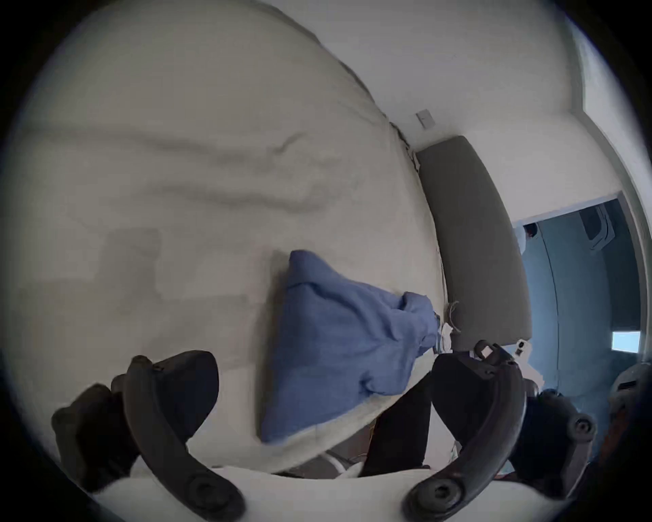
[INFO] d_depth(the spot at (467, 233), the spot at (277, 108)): 0.711 metres
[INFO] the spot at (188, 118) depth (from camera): 0.126 metres
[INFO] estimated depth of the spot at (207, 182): 0.140 metres
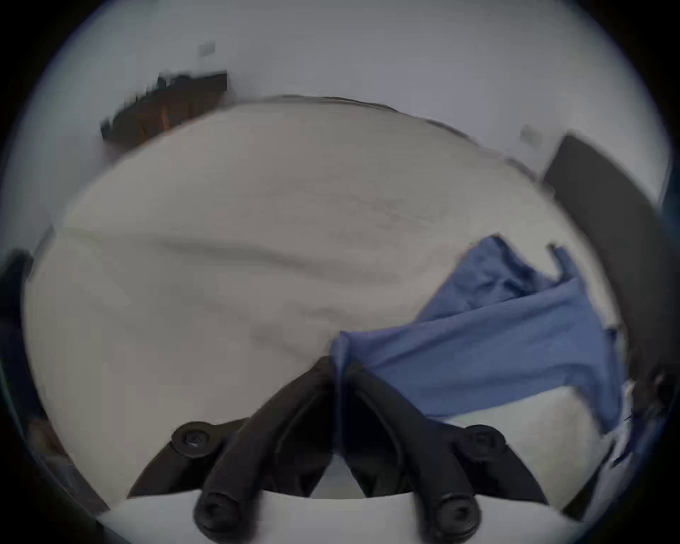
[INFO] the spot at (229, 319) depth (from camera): 0.114 metres
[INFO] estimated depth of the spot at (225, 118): 0.500 metres
